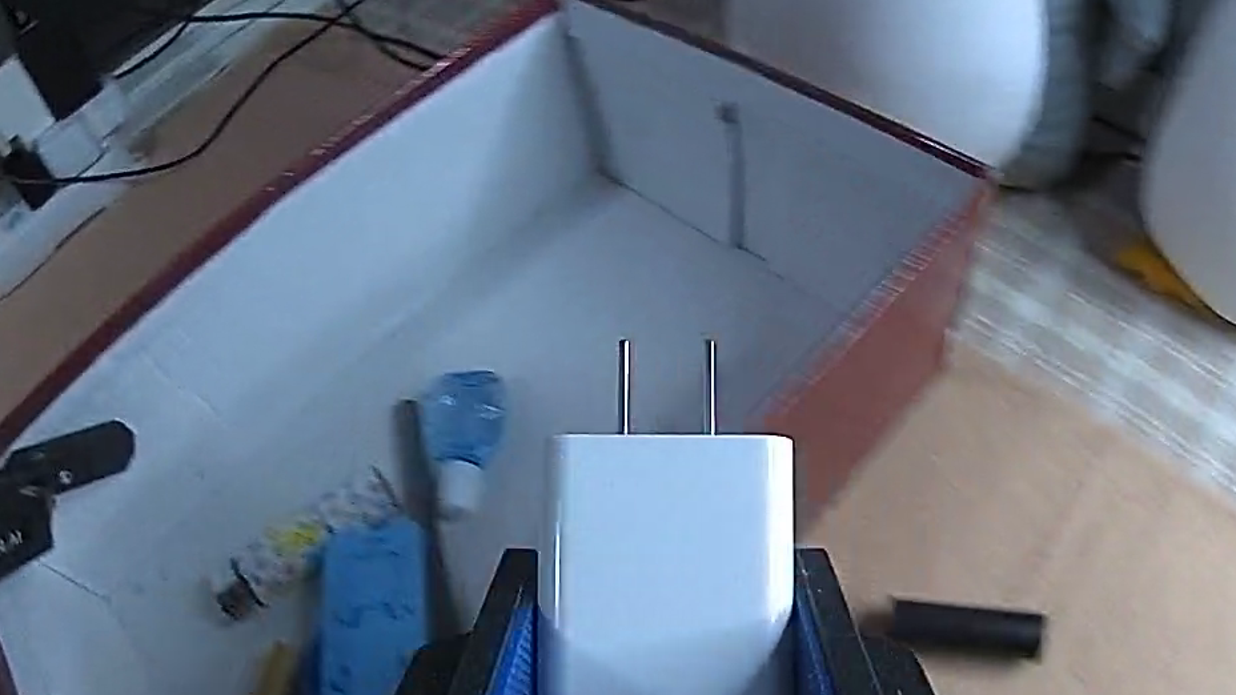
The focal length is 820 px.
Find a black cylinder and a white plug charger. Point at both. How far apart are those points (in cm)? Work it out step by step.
Black cylinder: at (966, 629), depth ≈ 23.5 cm
White plug charger: at (669, 502), depth ≈ 10.6 cm
Gap in the image plane ≈ 11.5 cm
Depth gap = 23.5 - 10.6 = 12.9 cm
Total distance = √(gap in the image plane² + depth gap²) = √(11.5² + 12.9²) = 17.3 cm
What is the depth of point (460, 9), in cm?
50.7
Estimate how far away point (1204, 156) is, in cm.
25.8
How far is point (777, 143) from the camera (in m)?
0.282
